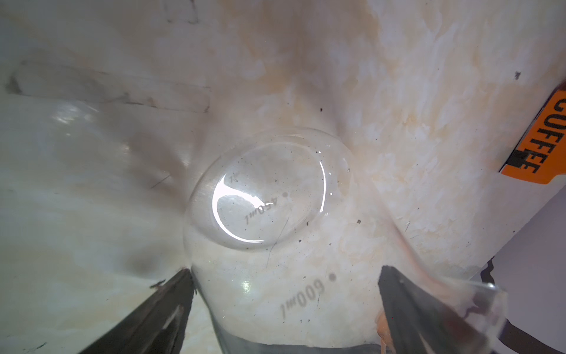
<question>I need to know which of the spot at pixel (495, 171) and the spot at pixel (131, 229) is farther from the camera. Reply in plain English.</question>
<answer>The spot at pixel (495, 171) is more distant.</answer>
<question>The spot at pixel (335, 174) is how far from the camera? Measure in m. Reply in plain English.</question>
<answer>Close to 0.157 meters.</answer>
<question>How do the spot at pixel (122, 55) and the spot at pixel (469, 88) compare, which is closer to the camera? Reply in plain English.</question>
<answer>The spot at pixel (122, 55), by the look of it.</answer>
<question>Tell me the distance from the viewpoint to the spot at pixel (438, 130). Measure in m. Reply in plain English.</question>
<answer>Somewhere near 0.188 meters.</answer>
